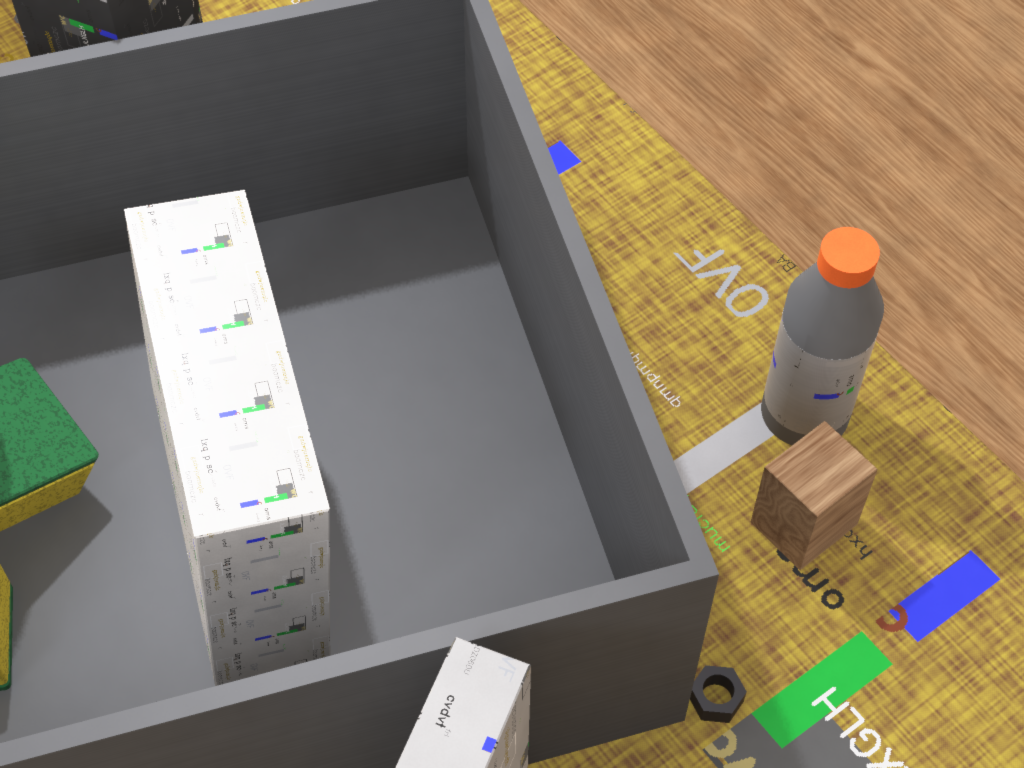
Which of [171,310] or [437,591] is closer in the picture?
[171,310]

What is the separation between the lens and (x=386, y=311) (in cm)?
102.8

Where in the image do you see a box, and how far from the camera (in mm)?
[233, 435], 788 mm

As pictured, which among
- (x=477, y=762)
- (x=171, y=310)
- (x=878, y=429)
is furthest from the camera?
(x=878, y=429)

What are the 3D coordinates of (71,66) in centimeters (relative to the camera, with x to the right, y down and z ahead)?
(-24.0, -17.3, 91.5)

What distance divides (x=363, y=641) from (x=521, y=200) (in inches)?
10.11

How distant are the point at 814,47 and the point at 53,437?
1.597 meters

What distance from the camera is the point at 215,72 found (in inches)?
37.37

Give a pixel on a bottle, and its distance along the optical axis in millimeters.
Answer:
(825, 338), 888 millimeters

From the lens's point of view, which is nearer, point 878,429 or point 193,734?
point 193,734

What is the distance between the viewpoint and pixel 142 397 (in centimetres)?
99.3

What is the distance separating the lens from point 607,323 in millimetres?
819

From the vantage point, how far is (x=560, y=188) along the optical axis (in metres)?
0.865

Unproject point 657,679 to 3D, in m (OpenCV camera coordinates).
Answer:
(0.072, 0.145, 0.826)

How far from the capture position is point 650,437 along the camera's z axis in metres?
0.783

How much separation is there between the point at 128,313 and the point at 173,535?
0.159 m

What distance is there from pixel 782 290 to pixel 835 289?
0.556 ft

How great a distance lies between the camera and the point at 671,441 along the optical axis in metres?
0.981

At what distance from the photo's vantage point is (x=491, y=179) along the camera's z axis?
3.305ft
